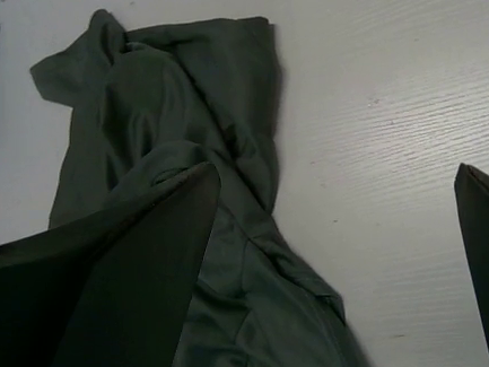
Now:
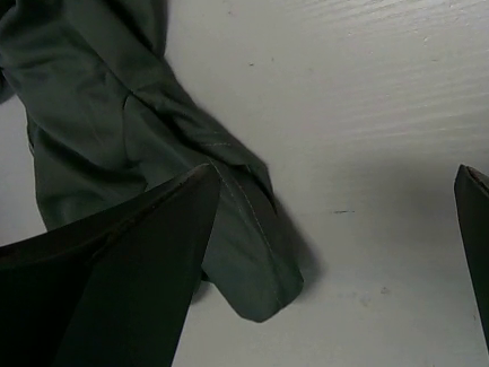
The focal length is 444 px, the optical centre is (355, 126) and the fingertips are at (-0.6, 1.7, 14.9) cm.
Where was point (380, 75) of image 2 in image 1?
[426, 228]
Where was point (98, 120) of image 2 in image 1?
[224, 259]
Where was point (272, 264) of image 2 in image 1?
out of view
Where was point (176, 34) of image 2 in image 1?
[282, 200]
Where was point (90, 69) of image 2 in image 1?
[225, 221]
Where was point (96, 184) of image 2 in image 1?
[214, 311]
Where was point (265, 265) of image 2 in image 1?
out of view
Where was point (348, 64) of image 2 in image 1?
[404, 221]
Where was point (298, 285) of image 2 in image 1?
out of view
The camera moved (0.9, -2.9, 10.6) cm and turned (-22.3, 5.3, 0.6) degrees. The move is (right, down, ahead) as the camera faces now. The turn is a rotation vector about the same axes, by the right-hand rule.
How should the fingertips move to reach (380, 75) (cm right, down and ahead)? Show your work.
In image 1: (426, 228)
Lens distortion: small, but the shift is too small to rely on once the turn is undone
Depth by eye ≈ 22.6 cm
Right of the camera = (x - centre x) · depth / focal length = (380 - 355) · 22.6 / 444 = 1.3 cm
Down from the camera = (y - centre y) · depth / focal length = (75 - 126) · 22.6 / 444 = -2.6 cm
Offset = (right, down, depth) - fingertips = (1.3, -2.6, 22.6) - (-0.6, 1.7, 14.9) = (1.9, -4.3, 7.7) cm
Would closing now pinch that exact spot? no
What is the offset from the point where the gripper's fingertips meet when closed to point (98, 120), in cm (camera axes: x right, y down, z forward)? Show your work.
In image 1: (224, 259)
Lens distortion: small
Corrected for the turn = (224, 259) rotated by (22.3, -5.3, -0.6) degrees = (184, 85)
Disparity in x = 184 - 98 = 86 px
Pixels from centre = 184 - 355 = -171 px
Depth = (focal length · move right - pixels from centre · move ahead) / disparity = (444 · 0.9 - (-171) · 10.6) / 86 = (399.6 - (-1812.6)) / 86 = 2212.2 / 86 = 25.7 cm
Right of the camera = (x - centre x) · depth / focal length = (98 - 355) · 25.7 / 444 = -14.9 cm
Down from the camera = (y - centre y) · depth / focal length = (120 - 126) · 25.7 / 444 = -0.3 cm
Offset = (right, down, depth) - fingertips = (-14.9, -0.3, 25.7) - (-0.6, 1.7, 14.9) = (-14.3, -2.0, 10.8) cm
Would closing now pinch that exact spot? no
